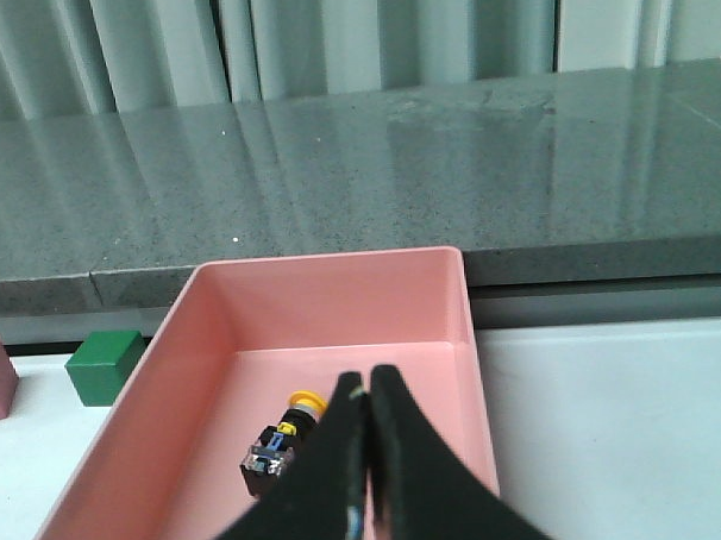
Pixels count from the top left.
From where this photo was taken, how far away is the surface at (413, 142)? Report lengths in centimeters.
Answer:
80.2cm
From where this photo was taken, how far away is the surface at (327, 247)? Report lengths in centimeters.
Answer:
55.4cm
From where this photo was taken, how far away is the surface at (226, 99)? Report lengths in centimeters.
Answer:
111.7cm
